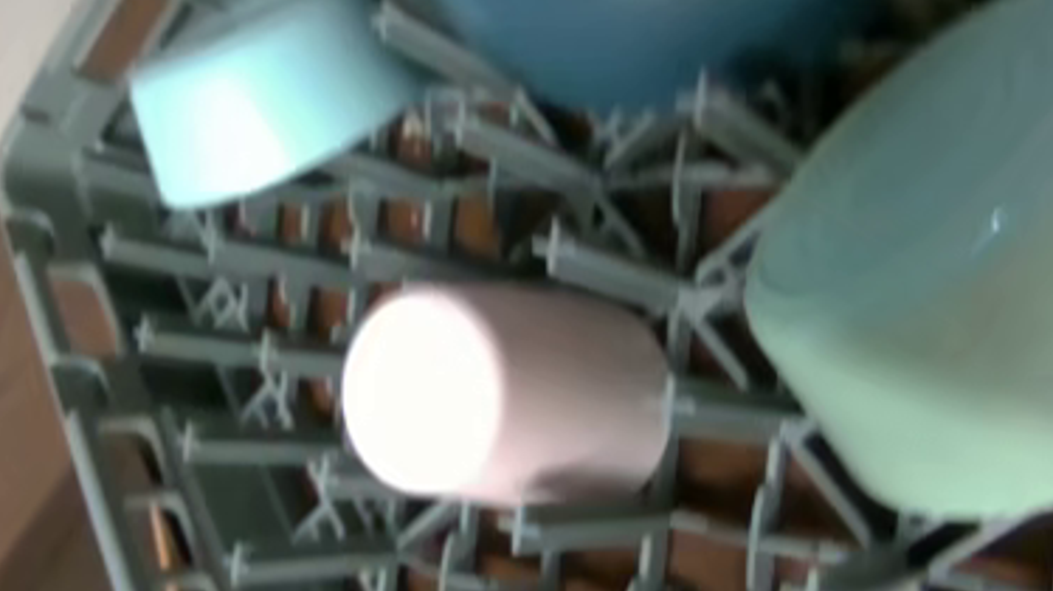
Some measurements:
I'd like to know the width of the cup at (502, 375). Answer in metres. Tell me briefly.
Around 0.061 metres, I'd say.

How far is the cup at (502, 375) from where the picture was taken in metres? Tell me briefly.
Looks like 0.237 metres.

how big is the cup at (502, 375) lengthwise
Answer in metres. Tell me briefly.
0.100 metres end to end.

